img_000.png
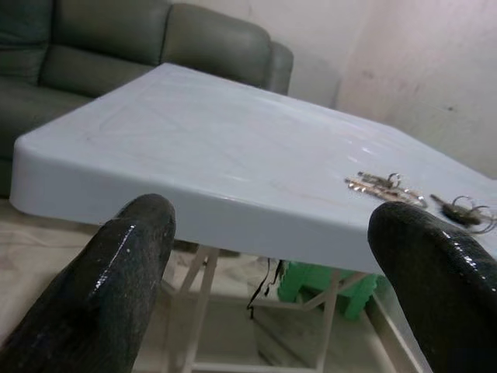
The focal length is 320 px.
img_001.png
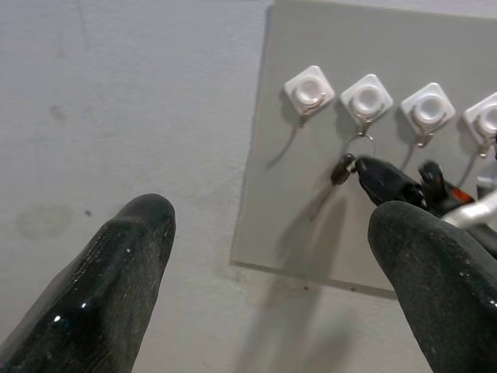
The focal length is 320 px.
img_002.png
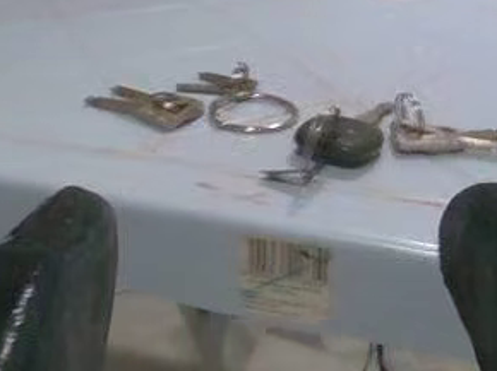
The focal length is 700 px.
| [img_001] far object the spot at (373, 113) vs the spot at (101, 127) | the spot at (101, 127) |
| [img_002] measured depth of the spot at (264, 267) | 238 millimetres |
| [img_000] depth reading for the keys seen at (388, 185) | 376 millimetres |
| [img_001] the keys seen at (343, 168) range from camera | 338 millimetres |
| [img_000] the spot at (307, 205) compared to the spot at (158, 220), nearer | the spot at (158, 220) |
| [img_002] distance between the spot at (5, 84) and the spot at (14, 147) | 87 millimetres |
